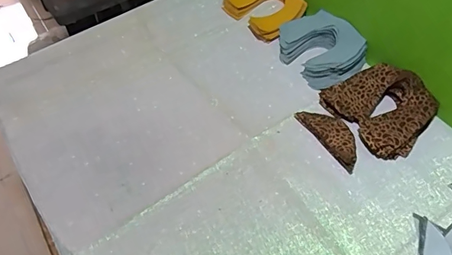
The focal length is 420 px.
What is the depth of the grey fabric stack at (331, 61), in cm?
78.6
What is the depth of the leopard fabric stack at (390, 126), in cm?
69.5
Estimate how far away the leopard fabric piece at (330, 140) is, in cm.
67.8
